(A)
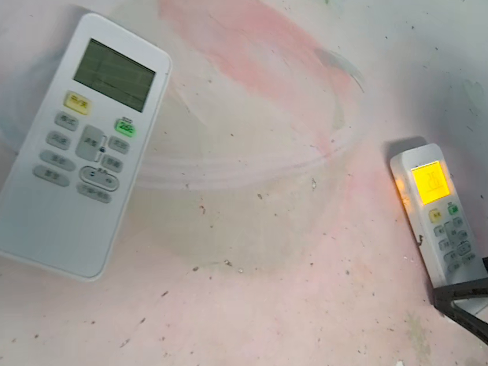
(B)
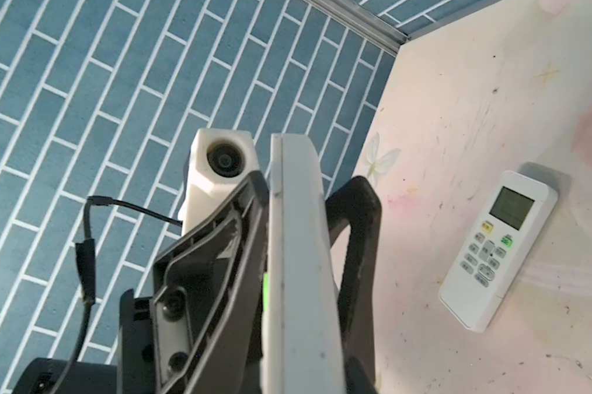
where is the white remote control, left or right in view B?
right

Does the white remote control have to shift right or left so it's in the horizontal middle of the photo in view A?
right

